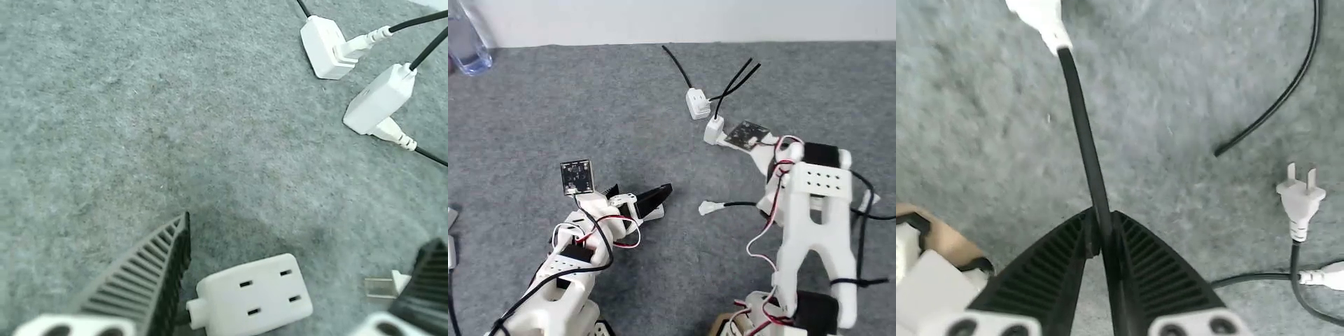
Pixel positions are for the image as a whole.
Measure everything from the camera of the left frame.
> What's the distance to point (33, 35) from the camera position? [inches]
7.6 in.
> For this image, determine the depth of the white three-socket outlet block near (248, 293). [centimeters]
14.3 cm.
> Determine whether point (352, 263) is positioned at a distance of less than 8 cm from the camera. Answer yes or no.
No.
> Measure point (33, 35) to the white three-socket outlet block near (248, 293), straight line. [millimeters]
195 mm.
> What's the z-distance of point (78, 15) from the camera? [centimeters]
21.3 cm.
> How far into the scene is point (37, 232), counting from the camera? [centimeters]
14.3 cm.
